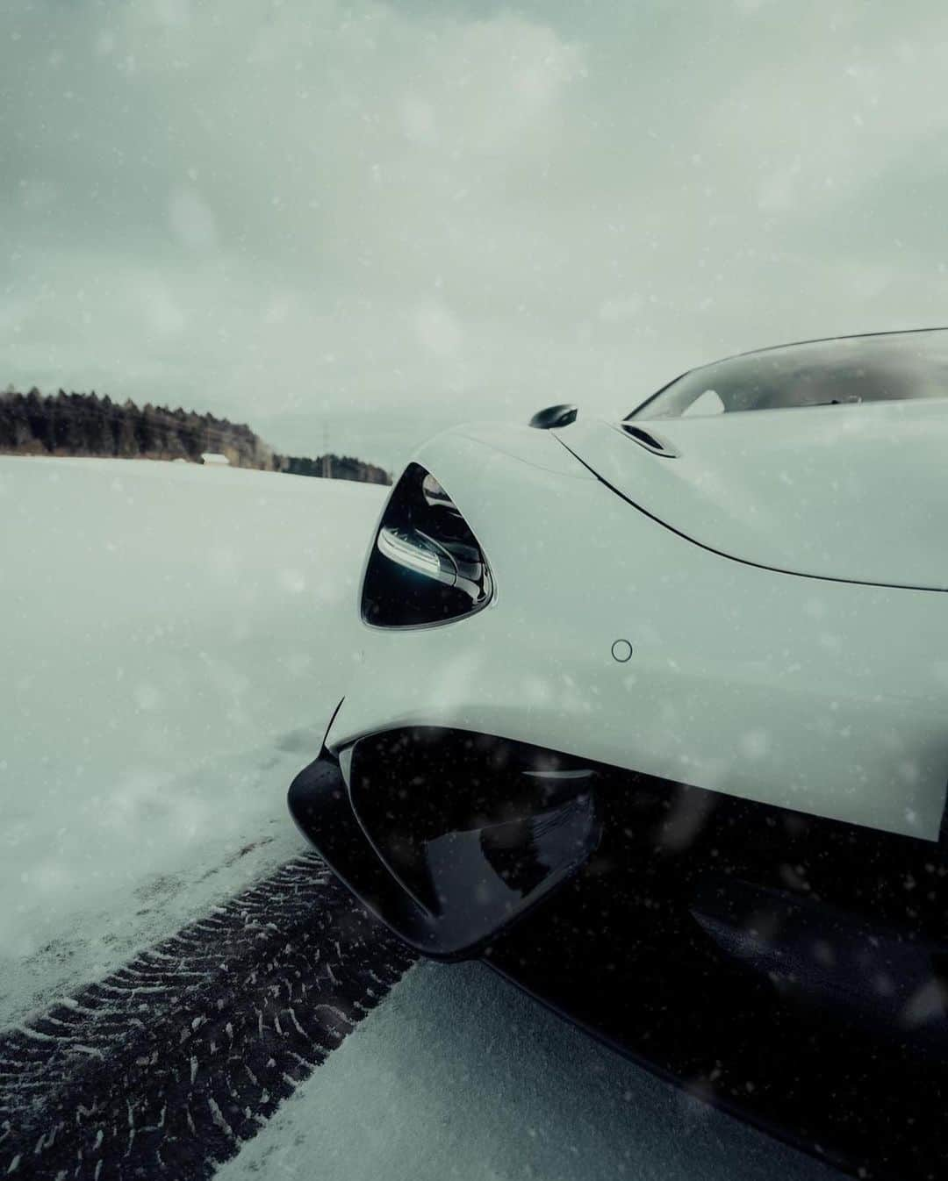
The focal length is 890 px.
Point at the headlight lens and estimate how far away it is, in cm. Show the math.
Pixel: (423, 559)
Opposite edges: (422, 625), (423, 468)
Size in the image = √((423 − 422)² + (625 − 468)²) = 157 px
Actual size ≈ 27.0 cm
Distance from the camera = focal length × actual size / size in the image = 890 × 27.0 / 157 = 153.1 cm
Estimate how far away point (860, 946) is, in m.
1.096
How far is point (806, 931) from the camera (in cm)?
112.3
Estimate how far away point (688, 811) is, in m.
1.208
